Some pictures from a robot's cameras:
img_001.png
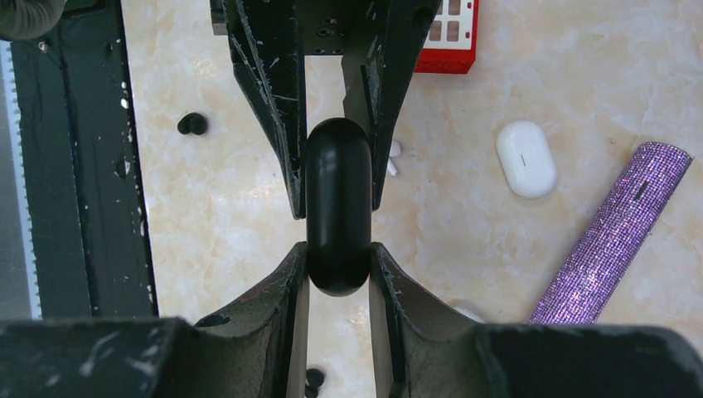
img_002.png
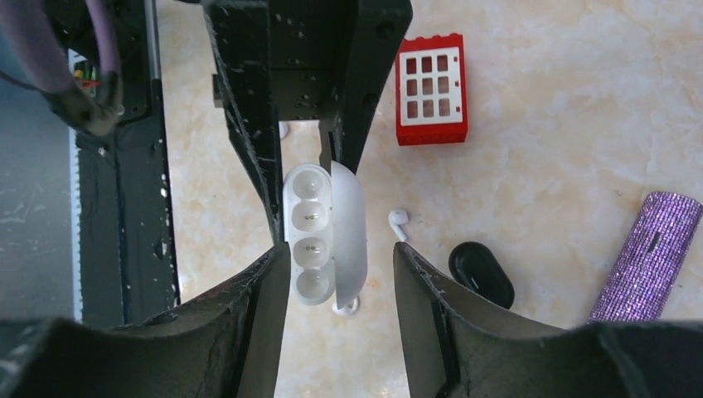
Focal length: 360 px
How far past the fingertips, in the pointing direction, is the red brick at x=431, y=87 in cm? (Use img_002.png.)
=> 21.3 cm
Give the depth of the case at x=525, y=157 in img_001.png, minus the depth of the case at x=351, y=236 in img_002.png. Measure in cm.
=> 14.1 cm
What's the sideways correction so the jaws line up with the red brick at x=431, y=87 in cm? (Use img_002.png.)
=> Right by 7.8 cm
